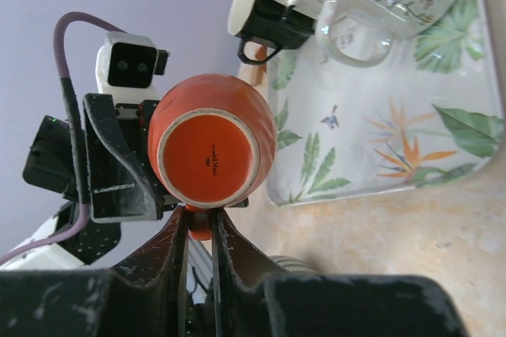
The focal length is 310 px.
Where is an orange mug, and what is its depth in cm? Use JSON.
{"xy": [213, 126], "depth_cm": 10.8}
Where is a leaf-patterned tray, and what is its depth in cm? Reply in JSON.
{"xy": [391, 126], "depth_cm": 32.0}
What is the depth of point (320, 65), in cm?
43.6
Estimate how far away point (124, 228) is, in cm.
75.6
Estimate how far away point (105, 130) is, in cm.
21.8
